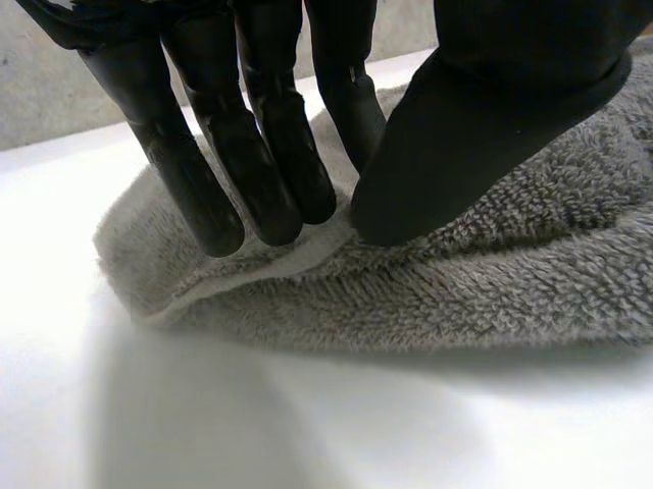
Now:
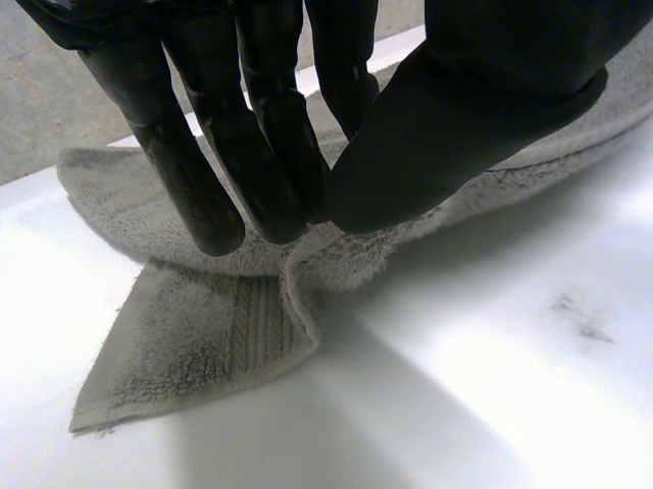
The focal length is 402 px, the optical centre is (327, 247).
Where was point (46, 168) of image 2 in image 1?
[50, 140]
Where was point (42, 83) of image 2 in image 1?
[58, 49]
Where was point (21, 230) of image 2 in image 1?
[20, 197]
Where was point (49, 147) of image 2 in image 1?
[57, 117]
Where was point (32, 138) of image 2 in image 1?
[39, 105]
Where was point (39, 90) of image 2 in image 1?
[54, 56]
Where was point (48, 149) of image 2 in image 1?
[55, 119]
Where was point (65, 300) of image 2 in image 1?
[68, 275]
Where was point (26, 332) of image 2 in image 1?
[18, 307]
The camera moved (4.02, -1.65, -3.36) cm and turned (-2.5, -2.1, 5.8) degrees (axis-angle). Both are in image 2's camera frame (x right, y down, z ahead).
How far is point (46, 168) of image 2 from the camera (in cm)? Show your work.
In image 1: (50, 140)
Lens distortion: small
Corrected for the turn = (50, 140) rotated by (2.5, 2.1, -5.8) degrees = (58, 151)
Parallax in y = 151 - 168 = -17 px
Pixels from centre = 151 - 247 = -96 px
Depth = (focal length * move down - pixels from centre * move ahead) / parallax = (402 * (-1.65) - (-96) * (-3.36)) / (-17) = (-663.3 - 322.56) / (-17) = -985.86 / (-17) = 58.0 cm
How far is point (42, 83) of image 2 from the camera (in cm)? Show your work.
In image 1: (58, 49)
Lens distortion: small
Corrected for the turn = (58, 49) rotated by (2.5, 2.1, -5.8) degrees = (54, 60)
Parallax in y = 60 - 83 = -23 px
Pixels from centre = 60 - 247 = -187 px
Depth = (focal length * move down - pixels from centre * move ahead) / parallax = (402 * (-1.65) - (-187) * (-3.36)) / (-23) = (-663.3 - 628.32) / (-23) = -1291.62 / (-23) = 56.2 cm
